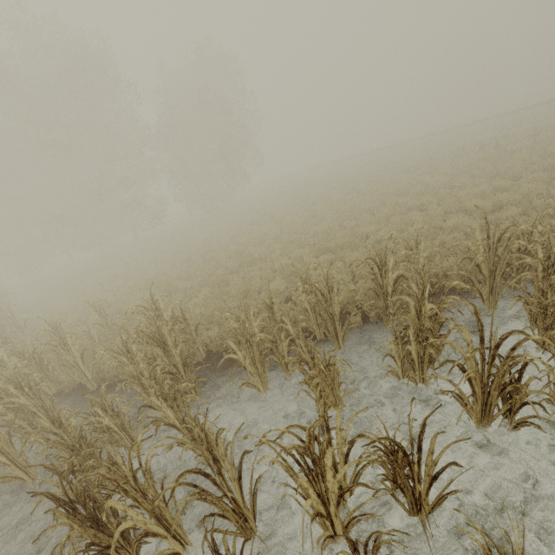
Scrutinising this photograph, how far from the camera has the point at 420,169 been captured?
1669cm

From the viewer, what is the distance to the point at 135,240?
29.0m

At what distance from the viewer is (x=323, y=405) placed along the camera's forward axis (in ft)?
8.39

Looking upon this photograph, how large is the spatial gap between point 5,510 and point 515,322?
935 centimetres

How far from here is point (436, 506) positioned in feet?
9.30

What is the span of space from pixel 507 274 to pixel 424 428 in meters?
5.24

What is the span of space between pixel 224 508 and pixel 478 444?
10.5 feet

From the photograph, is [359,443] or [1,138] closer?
[359,443]

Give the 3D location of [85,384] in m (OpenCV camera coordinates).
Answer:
(-5.09, 2.84, 7.36)

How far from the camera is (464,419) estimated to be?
384 centimetres

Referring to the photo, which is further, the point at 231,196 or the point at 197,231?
the point at 231,196

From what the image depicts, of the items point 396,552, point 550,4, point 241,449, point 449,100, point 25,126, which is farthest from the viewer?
point 449,100

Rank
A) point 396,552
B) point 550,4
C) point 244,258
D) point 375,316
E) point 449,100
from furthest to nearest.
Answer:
point 449,100 > point 550,4 > point 244,258 > point 375,316 > point 396,552

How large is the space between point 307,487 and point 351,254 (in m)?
7.32

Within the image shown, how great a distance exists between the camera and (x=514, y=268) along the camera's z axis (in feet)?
17.5

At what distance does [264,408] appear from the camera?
4.93 metres

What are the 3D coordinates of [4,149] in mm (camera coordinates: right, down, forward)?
(-22113, -10371, 22500)

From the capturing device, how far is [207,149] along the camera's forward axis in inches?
1049

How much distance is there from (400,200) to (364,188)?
5908 mm

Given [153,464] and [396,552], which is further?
[153,464]

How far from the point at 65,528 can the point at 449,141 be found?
32213 millimetres

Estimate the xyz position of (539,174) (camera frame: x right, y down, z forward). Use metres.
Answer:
(9.31, -3.65, 9.85)

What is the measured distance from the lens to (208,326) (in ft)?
23.7
